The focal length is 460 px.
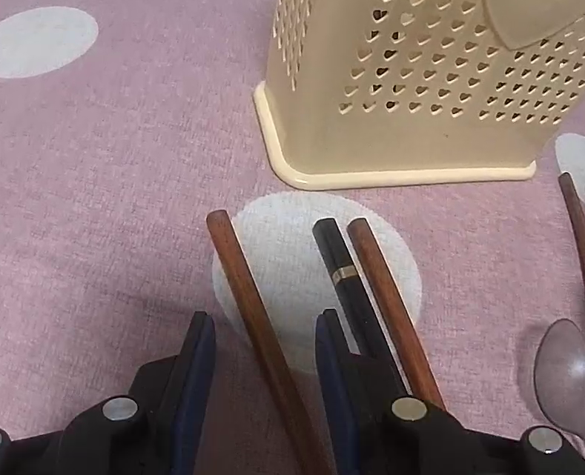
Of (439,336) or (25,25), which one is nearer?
(439,336)

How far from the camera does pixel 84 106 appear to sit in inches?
6.80

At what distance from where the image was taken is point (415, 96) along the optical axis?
0.471 feet

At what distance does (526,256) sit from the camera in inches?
6.81

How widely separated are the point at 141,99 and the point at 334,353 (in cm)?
13.8

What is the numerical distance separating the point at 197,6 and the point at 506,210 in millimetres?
196

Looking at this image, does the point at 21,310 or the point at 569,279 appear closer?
the point at 21,310

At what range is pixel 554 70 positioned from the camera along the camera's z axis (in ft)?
0.465

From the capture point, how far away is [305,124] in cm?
14.8

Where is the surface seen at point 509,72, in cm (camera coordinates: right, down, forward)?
(7.7, -5.6, 13.9)

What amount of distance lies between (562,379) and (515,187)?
0.097 meters

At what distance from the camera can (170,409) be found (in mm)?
78

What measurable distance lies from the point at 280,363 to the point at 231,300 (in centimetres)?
2.5

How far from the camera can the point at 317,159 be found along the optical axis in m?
0.161

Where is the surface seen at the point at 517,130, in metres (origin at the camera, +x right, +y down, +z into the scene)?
(0.094, -0.043, 0.169)

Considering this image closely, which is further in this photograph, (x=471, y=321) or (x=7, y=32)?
(x=7, y=32)

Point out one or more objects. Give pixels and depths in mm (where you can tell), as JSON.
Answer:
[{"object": "black chopstick", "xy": [342, 267], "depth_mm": 146}, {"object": "clear plastic spoon", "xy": [566, 370]}, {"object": "brown chopstick", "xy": [256, 304], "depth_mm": 136}, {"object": "cream perforated utensil holder", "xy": [457, 7], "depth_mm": 111}]

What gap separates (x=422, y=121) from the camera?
154 millimetres
